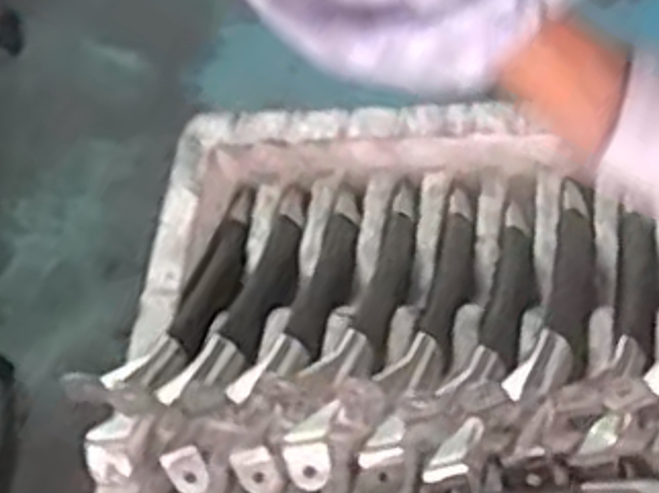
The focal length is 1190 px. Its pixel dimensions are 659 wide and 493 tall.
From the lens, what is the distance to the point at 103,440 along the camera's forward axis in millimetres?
623

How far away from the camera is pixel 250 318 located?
663 millimetres

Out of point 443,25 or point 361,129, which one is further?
point 361,129

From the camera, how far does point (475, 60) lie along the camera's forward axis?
42.5cm

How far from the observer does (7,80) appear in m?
1.66

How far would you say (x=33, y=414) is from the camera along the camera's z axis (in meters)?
1.39

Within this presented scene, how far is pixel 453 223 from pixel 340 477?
170mm

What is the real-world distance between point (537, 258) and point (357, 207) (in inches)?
4.66

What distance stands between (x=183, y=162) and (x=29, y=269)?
787mm

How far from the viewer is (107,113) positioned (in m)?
1.54

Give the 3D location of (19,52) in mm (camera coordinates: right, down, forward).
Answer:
(-412, -259, 1663)

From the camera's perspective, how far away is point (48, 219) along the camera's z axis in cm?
148.2

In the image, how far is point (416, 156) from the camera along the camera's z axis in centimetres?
70.7

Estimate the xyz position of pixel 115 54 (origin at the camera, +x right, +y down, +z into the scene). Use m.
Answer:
(-0.274, -0.247, 1.592)

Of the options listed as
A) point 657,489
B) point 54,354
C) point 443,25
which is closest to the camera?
point 443,25

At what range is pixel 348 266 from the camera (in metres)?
0.69

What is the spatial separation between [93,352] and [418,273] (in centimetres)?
79.1

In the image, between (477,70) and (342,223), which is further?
(342,223)

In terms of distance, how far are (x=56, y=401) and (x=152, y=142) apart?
13.10 inches

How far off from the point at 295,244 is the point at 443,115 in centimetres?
11.5

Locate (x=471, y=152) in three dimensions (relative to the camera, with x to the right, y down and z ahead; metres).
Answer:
(0.083, -0.055, 0.699)

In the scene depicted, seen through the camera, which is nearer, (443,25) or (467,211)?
(443,25)

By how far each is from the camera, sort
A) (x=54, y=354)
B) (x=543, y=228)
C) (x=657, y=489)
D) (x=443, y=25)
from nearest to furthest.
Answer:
(x=443, y=25)
(x=657, y=489)
(x=543, y=228)
(x=54, y=354)
